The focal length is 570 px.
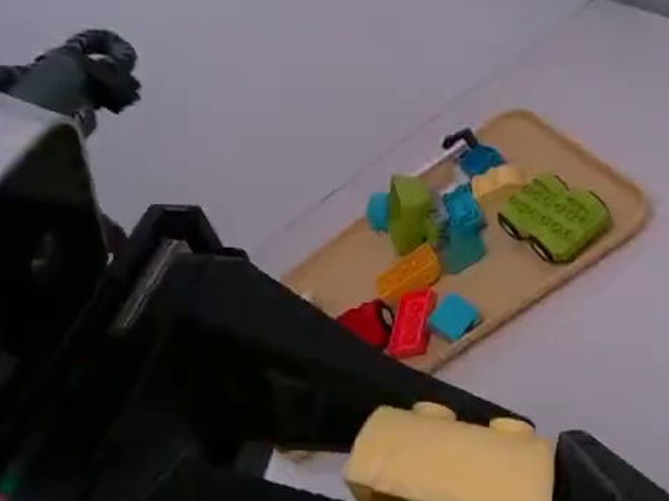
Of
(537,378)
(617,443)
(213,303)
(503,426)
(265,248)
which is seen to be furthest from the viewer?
(265,248)

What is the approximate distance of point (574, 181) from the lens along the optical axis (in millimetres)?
497

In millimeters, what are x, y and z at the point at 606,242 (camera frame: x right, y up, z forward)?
(208, 6, 421)

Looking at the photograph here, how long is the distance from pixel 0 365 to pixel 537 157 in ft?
1.760

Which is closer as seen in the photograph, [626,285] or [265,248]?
[626,285]

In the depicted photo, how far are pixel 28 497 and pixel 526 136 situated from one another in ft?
1.881

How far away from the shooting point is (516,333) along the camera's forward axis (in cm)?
42.9

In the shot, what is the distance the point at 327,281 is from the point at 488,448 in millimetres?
554

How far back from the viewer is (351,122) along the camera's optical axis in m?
0.760

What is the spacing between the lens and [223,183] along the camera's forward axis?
0.787 m

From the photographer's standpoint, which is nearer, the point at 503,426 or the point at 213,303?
the point at 503,426

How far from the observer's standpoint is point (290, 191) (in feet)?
2.640

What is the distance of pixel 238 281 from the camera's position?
127 millimetres

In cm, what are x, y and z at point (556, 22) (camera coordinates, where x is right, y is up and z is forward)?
(28.8, 29.7, 71.8)

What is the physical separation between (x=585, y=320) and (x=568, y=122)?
25.5 cm

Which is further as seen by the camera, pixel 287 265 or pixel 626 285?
pixel 287 265

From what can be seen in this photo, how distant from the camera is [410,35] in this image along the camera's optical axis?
710mm

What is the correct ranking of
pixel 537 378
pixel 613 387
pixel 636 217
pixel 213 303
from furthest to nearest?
pixel 636 217 → pixel 537 378 → pixel 613 387 → pixel 213 303

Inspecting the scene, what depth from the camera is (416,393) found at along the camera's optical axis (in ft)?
0.367

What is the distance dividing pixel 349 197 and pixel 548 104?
0.914 ft

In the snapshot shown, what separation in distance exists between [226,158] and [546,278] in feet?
1.561

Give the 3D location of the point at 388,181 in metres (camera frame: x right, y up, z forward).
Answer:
(0.070, 0.088, 0.724)

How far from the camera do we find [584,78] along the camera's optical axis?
1.964ft
